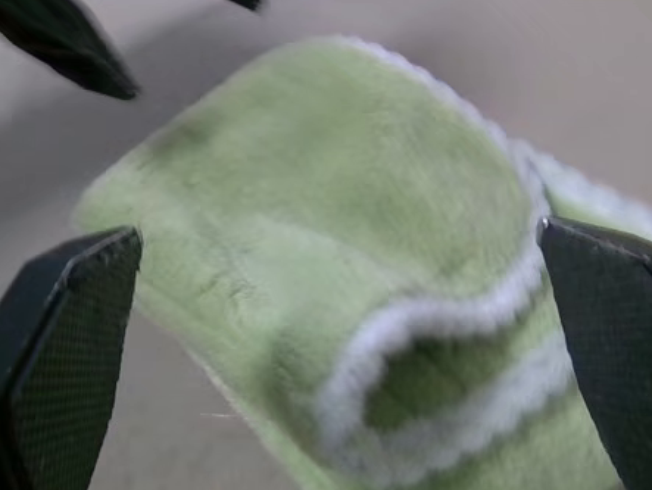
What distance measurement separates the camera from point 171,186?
0.20 metres

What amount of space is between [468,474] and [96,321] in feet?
0.36

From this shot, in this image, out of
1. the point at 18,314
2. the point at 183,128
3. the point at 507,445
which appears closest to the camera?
the point at 18,314

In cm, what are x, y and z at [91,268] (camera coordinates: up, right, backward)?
(-0.3, -3.2, -7.7)

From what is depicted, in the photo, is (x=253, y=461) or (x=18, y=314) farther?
(x=253, y=461)

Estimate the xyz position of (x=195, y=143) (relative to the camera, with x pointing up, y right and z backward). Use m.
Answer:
(0.038, -0.049, -0.213)

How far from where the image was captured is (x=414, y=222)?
17.5cm

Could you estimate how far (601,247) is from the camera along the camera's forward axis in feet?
0.28

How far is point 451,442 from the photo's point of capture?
153 millimetres

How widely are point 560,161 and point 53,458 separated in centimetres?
19.1

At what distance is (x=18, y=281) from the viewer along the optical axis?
0.07m

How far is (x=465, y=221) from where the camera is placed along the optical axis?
0.585ft

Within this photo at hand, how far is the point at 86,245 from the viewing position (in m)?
0.08

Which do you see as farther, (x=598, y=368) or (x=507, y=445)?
(x=507, y=445)

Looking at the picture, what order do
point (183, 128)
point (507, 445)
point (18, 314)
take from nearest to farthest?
point (18, 314) → point (507, 445) → point (183, 128)

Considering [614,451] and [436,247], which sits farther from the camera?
[436,247]

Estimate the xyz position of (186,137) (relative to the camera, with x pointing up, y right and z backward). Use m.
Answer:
(0.041, -0.053, -0.217)

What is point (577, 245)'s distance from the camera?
0.09 meters

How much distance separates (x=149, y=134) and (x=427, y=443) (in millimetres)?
161

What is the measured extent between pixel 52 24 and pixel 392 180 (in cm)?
11.3

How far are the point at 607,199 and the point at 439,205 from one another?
62mm

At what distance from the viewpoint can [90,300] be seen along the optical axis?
0.08m

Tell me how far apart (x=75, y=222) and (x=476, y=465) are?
157mm
